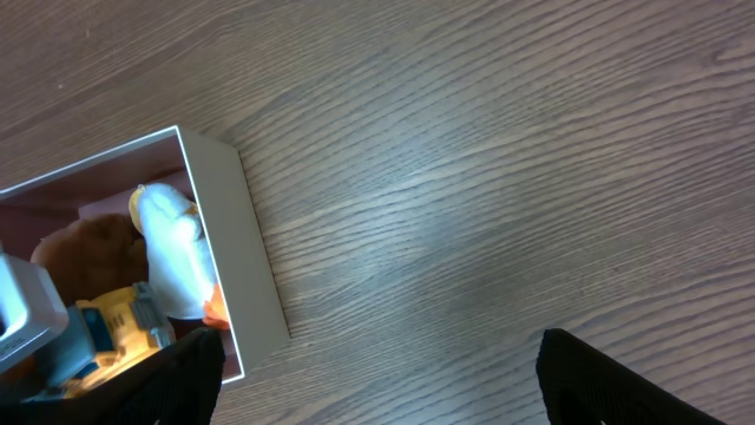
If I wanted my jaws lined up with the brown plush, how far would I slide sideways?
0.233 m left

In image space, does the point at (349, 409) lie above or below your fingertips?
below

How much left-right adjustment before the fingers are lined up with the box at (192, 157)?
0.140 m left

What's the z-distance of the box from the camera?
0.291 m

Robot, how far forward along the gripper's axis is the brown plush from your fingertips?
0.194 m

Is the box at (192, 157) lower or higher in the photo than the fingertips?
higher

